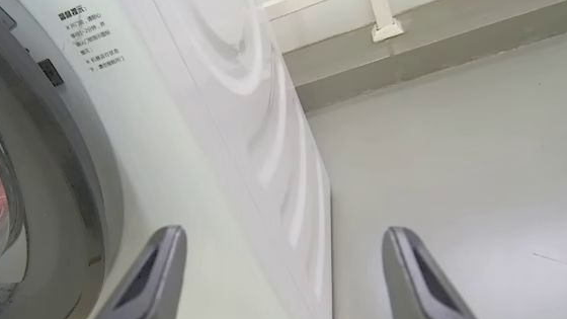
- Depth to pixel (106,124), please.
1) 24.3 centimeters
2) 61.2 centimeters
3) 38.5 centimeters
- 3) 38.5 centimeters
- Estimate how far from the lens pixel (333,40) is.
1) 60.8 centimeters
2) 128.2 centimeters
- 2) 128.2 centimeters
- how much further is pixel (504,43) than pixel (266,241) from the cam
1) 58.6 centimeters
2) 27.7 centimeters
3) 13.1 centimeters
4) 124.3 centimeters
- 1) 58.6 centimeters
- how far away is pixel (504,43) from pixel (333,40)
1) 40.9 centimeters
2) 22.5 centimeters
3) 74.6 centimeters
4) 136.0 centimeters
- 1) 40.9 centimeters
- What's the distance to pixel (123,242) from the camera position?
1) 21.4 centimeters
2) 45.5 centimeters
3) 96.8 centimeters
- 2) 45.5 centimeters
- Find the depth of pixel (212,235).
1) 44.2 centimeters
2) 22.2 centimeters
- 1) 44.2 centimeters
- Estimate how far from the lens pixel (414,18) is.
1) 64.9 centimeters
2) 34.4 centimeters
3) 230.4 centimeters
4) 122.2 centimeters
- 4) 122.2 centimeters
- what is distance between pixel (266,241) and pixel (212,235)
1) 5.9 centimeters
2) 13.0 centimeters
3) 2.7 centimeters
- 1) 5.9 centimeters
